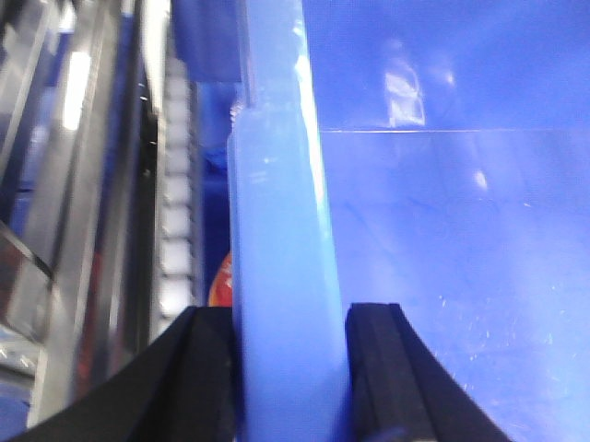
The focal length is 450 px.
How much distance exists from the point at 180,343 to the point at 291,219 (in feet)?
0.108

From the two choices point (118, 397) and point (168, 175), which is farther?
point (168, 175)

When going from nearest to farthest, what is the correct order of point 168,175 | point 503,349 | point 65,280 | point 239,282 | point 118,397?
point 118,397
point 239,282
point 503,349
point 65,280
point 168,175

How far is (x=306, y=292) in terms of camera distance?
0.301 feet

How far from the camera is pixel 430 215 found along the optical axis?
309 mm

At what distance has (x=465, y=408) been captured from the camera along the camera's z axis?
0.238ft

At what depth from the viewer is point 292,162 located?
100mm

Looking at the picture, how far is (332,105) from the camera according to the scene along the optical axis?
31.4 centimetres

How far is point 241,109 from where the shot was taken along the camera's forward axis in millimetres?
105

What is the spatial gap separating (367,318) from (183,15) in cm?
38.9

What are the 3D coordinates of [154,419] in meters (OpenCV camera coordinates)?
(-0.019, 0.033, 0.070)

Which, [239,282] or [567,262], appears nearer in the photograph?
[239,282]

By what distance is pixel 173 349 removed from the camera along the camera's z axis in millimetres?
86

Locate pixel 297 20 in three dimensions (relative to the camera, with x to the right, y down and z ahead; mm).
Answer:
(4, -48, 122)

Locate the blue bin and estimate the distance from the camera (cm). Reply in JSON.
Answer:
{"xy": [277, 211], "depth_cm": 9.7}

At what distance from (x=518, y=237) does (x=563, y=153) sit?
81 millimetres

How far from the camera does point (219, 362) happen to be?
8.5cm

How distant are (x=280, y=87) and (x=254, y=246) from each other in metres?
0.040
